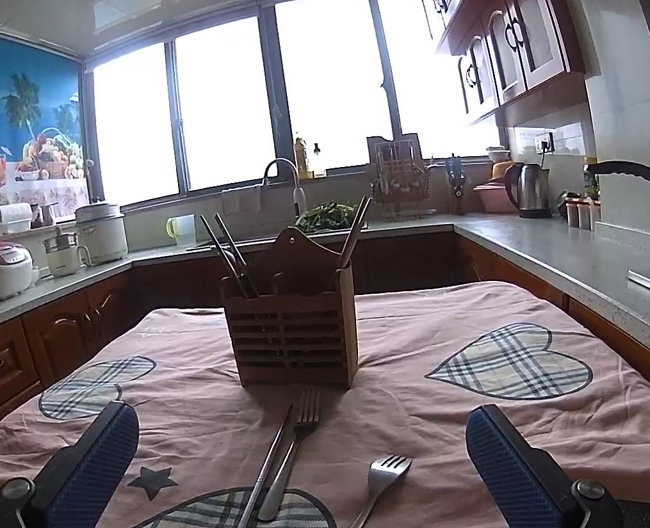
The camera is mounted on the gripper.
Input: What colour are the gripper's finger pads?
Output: Dark blue
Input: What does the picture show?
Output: A robot gripper's view of a kitchen, with utensils and a wooden holder on a cloth-covered surface.
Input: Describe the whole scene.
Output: A slatted utensil holder stands on a cloth with plaid hearts, with forks and a thin stick-like utensil lying in front of it. Behind it, a kitchen counter runs beneath bright windows, with a sink, leafy greens, a kettle and other cookware. Two gripper fingers reach in from the bottom of the view.
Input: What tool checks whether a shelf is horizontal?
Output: A spirit level
Input: Work out how far the metal fork located at (292, 457) is from the camera's viewpoint. (Unit: metres) Answer in JSON.
Output: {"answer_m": 0.319}
